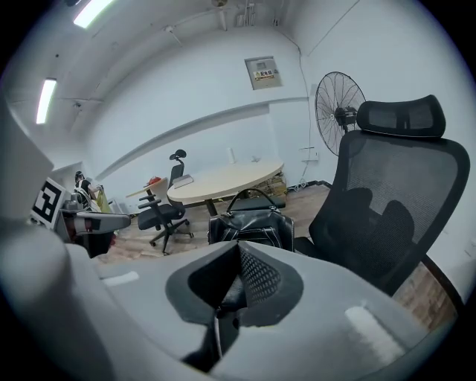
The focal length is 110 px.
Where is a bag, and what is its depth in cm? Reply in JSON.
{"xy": [266, 226], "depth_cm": 27.1}
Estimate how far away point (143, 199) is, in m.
1.29
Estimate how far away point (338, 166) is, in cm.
39.6
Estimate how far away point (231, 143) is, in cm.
162.7
